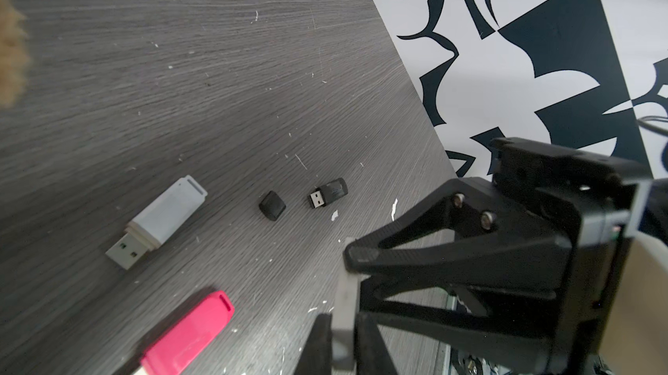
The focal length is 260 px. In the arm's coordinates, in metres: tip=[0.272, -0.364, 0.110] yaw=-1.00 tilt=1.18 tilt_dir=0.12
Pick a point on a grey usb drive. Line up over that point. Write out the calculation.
Grey usb drive: pixel (349, 284)
Where the gripper would land: (218, 334)
Error right in the image ≈ 0.003 m
Error up in the image ≈ 0.015 m
Image right, in the arm's axes = (cos(yaw), sin(yaw)) = (cos(-1.00), sin(-1.00)) = (0.540, -0.841)
Image up, in the arm's axes = (-sin(yaw), cos(yaw)) = (0.841, 0.540)
Move = error right * image right + error up * image up = 0.003 * (0.540, -0.841) + 0.015 * (0.841, 0.540) = (0.014, 0.006) m
New position = tip + move = (0.272, -0.364) + (0.014, 0.006) = (0.286, -0.358) m
Length of the move = sqrt(0.014^2 + 0.006^2) = 0.015 m
Lined up before moving (within 0.02 m)? 0.015 < 0.02, so yes
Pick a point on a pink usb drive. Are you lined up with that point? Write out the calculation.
Pink usb drive: pixel (187, 341)
Where the gripper would land: (218, 334)
Error right in the image ≈ -0.020 m
Error up in the image ≈ -0.004 m
Image right, in the arm's axes = (cos(yaw), sin(yaw)) = (cos(-1.00), sin(-1.00)) = (0.540, -0.841)
Image up, in the arm's axes = (-sin(yaw), cos(yaw)) = (0.841, 0.540)
Move = error right * image right + error up * image up = -0.020 * (0.540, -0.841) + (-0.004) * (0.841, 0.540) = (-0.014, 0.015) m
New position = tip + move = (0.272, -0.364) + (-0.014, 0.015) = (0.258, -0.349) m
Length of the move = sqrt((-0.014)^2 + 0.015^2) = 0.021 m
Lined up (within 0.02 m)? 0.021 >= 0.02, so no
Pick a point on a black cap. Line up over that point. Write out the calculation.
Black cap: pixel (272, 206)
Where the gripper would land: (218, 334)
Error right in the image ≈ 0.018 m
Error up in the image ≈ 0.079 m
Image right, in the arm's axes = (cos(yaw), sin(yaw)) = (cos(-1.00), sin(-1.00)) = (0.540, -0.841)
Image up, in the arm's axes = (-sin(yaw), cos(yaw)) = (0.841, 0.540)
Move = error right * image right + error up * image up = 0.018 * (0.540, -0.841) + 0.079 * (0.841, 0.540) = (0.076, 0.028) m
New position = tip + move = (0.272, -0.364) + (0.076, 0.028) = (0.348, -0.336) m
Length of the move = sqrt(0.076^2 + 0.028^2) = 0.081 m
Lined up before moving (within 0.02 m)? 0.081 >= 0.02, so no
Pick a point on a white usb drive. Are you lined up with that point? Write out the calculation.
White usb drive: pixel (158, 221)
Where the gripper would land: (218, 334)
Error right in the image ≈ -0.050 m
Error up in the image ≈ 0.049 m
Image right, in the arm's axes = (cos(yaw), sin(yaw)) = (cos(-1.00), sin(-1.00)) = (0.540, -0.841)
Image up, in the arm's axes = (-sin(yaw), cos(yaw)) = (0.841, 0.540)
Move = error right * image right + error up * image up = -0.050 * (0.540, -0.841) + 0.049 * (0.841, 0.540) = (0.014, 0.069) m
New position = tip + move = (0.272, -0.364) + (0.014, 0.069) = (0.286, -0.295) m
Length of the move = sqrt(0.014^2 + 0.069^2) = 0.070 m
Lined up (within 0.02 m)? 0.070 >= 0.02, so no
